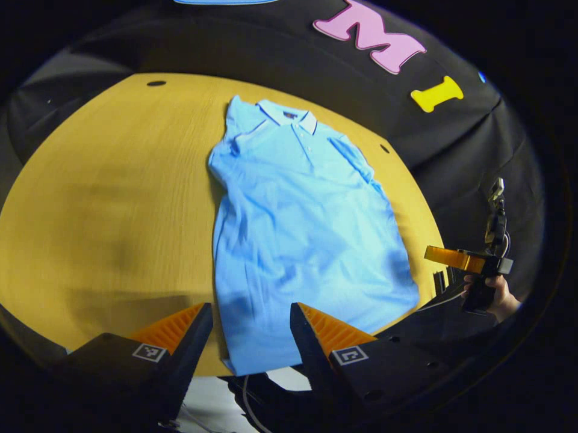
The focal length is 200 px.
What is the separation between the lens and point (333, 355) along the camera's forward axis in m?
0.064

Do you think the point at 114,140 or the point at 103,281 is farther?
the point at 114,140

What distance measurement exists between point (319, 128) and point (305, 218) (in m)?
0.343

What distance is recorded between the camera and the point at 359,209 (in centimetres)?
34.1

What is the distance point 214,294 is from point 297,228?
13.3 cm

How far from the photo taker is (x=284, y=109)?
44.1cm

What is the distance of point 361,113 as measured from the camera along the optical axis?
0.648 m

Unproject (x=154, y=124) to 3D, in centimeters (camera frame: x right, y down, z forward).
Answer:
(-21.5, -18.0, 23.0)

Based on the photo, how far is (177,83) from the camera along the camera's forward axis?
12.96 inches

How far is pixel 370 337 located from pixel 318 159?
1.158ft

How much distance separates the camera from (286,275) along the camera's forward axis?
0.202 metres

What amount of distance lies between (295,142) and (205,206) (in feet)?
0.817

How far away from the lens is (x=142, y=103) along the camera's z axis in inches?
9.60

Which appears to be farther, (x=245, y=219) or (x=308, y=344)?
(x=245, y=219)

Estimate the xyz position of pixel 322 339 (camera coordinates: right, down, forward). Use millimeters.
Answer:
(21, 76, 86)

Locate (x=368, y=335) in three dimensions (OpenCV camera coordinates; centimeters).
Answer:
(4.9, 7.7, 8.5)

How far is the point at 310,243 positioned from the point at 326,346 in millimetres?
167

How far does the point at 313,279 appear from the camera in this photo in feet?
0.706

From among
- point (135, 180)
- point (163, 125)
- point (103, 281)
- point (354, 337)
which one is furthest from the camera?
point (163, 125)

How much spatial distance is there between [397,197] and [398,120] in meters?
0.492

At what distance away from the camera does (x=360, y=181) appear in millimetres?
409

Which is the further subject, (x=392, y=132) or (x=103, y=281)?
(x=392, y=132)

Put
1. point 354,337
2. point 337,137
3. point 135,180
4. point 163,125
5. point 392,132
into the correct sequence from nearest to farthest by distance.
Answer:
point 354,337, point 135,180, point 163,125, point 337,137, point 392,132
